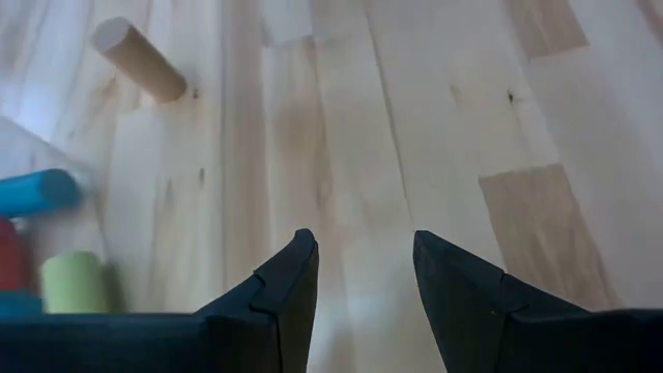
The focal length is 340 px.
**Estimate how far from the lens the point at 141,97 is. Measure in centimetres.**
28.4 centimetres

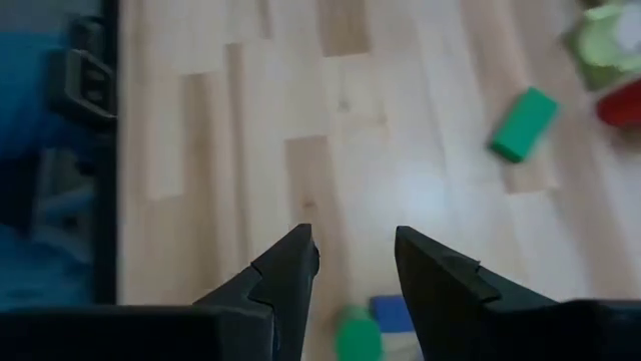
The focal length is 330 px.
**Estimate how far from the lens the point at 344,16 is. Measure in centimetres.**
30.4 centimetres

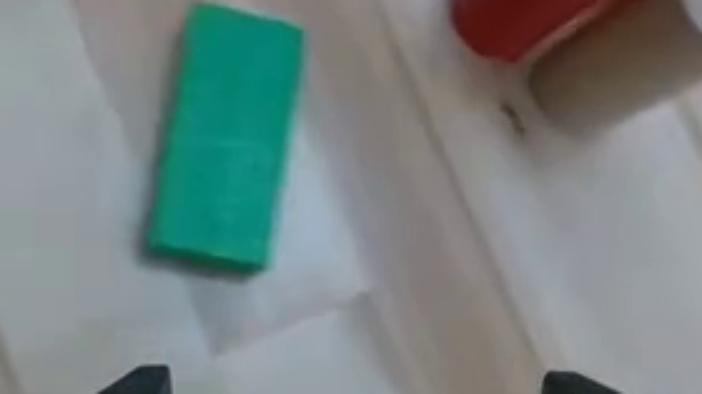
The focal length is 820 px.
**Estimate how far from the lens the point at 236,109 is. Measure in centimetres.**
19.4 centimetres

